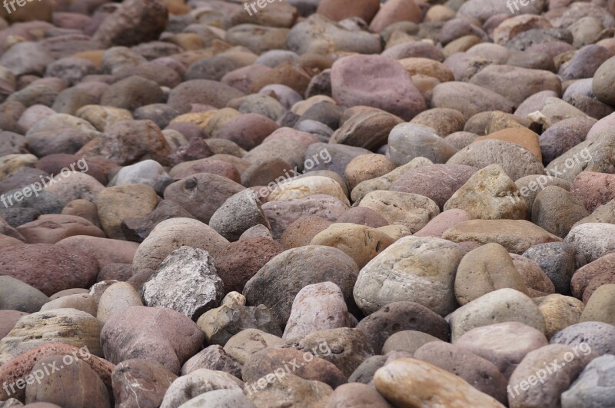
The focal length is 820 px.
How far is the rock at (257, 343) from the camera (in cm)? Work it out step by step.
Opposite edges: (230, 357), (277, 336)
True size ≈ 30.2 cm
Size in pixels = √((277 - 230)² + (357 - 336)²) = 51 px
Depth = focal length · true size / size in pixels = 820 · 30.2 / 51 = 485.6 cm
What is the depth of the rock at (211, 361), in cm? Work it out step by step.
Opposite edges: (183, 364), (241, 368)
True size ≈ 33.0 cm
Size in pixels = √((241 - 183)² + (368 - 364)²) = 58 px
Depth = focal length · true size / size in pixels = 820 · 33.0 / 58 = 466.6 cm
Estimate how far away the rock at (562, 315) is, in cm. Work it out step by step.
Opposite edges: (544, 319), (584, 305)
True size ≈ 23.7 cm
Size in pixels = √((584 - 544)² + (319 - 305)²) = 42 px
Depth = focal length · true size / size in pixels = 820 · 23.7 / 42 = 462.7 cm
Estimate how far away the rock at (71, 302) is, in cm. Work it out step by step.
Opposite edges: (41, 307), (96, 312)
True size ≈ 37.6 cm
Size in pixels = √((96 - 41)² + (312 - 307)²) = 55 px
Depth = focal length · true size / size in pixels = 820 · 37.6 / 55 = 560.6 cm
